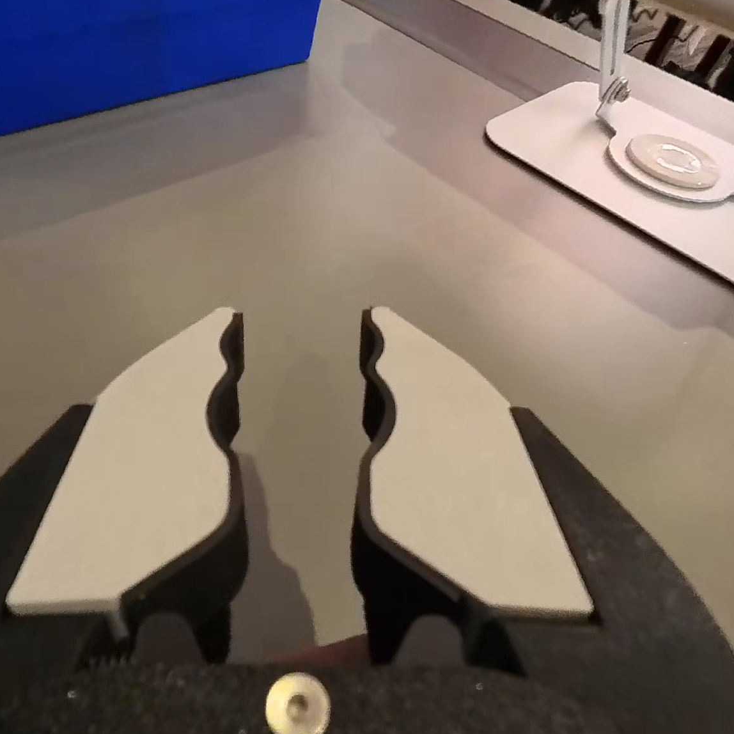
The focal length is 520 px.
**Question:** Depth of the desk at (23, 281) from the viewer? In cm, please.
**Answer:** 22.6 centimeters

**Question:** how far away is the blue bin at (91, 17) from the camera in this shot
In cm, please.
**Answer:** 27.1 centimeters

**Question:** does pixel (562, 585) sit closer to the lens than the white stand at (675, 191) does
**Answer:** yes

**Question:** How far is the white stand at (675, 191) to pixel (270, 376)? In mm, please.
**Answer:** 307 millimeters

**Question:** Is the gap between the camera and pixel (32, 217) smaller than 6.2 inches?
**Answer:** no

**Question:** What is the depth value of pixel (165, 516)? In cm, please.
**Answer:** 7.0 centimeters

